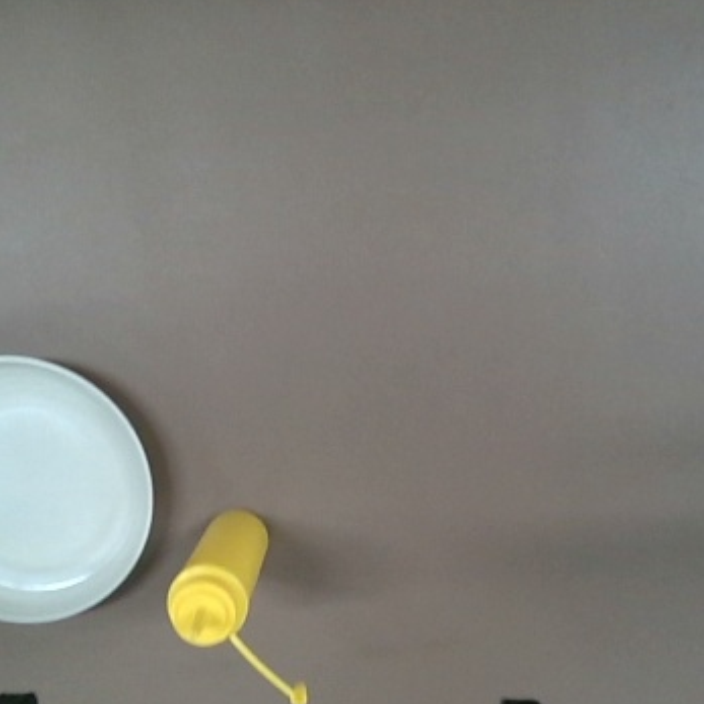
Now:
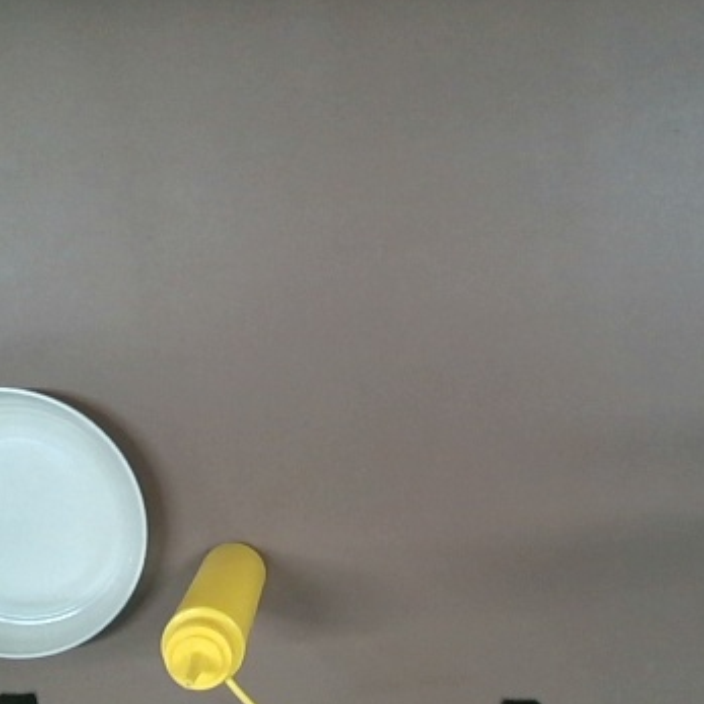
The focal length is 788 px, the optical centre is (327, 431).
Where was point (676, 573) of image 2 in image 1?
[670, 539]
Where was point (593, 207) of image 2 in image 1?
[589, 180]
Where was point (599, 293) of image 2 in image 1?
[595, 264]
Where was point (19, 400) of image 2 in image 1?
[29, 370]
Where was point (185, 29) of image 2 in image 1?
[189, 5]
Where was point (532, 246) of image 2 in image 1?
[529, 218]
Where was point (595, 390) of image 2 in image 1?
[590, 360]
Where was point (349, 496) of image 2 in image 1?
[350, 463]
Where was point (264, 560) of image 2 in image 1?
[267, 527]
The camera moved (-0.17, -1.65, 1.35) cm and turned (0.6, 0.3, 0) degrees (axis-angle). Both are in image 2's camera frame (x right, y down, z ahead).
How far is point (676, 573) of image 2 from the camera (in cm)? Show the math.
In image 1: (670, 539)
Lens distortion: small
Corrected for the turn = (670, 539) rotated by (-0.6, -0.3, 0) degrees = (666, 547)
Disparity in y = 547 - 573 = -26 px
Pixels from centre = 547 - 431 = 116 px
Depth = (focal length * move down - pixels from centre * move ahead) / disparity = (788 * (-1.65) - 116 * 1.35) / (-26) = (-1300.2 - 156.6) / (-26) = -1456.8 / (-26) = 56.0 cm
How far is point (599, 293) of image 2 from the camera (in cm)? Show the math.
In image 1: (595, 264)
Lens distortion: small
Corrected for the turn = (595, 264) rotated by (-0.6, -0.3, 0) degrees = (590, 273)
Disparity in y = 273 - 293 = -20 px
Pixels from centre = 273 - 431 = -158 px
Depth = (focal length * move down - pixels from centre * move ahead) / disparity = (788 * (-1.65) - (-158) * 1.35) / (-20) = (-1300.2 - (-213.3)) / (-20) = -1086.9 / (-20) = 54.3 cm
